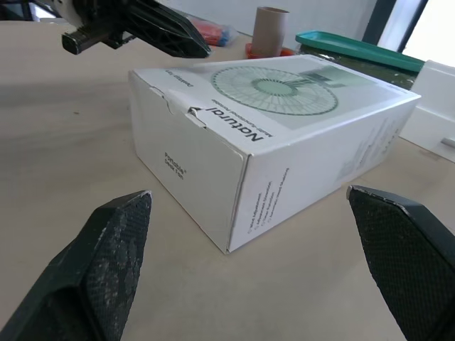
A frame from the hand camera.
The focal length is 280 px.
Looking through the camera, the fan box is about 15 cm away.
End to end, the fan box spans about 25 cm.
